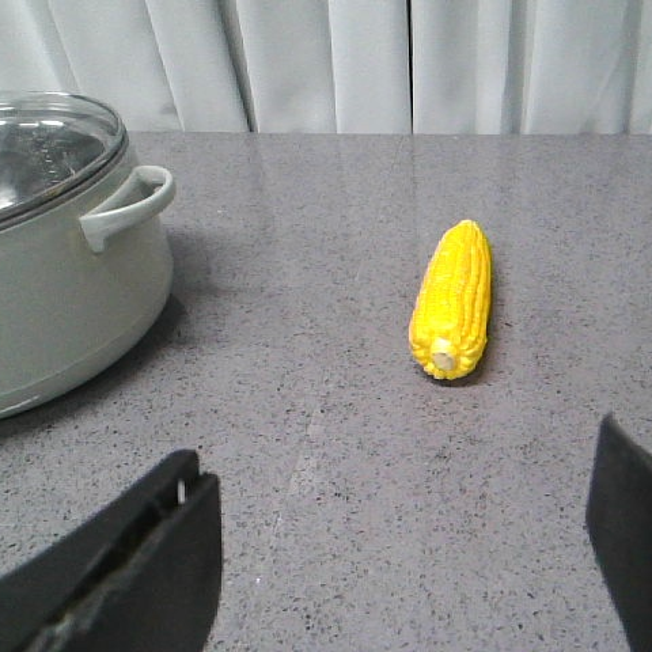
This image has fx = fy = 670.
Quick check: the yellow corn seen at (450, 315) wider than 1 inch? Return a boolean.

true

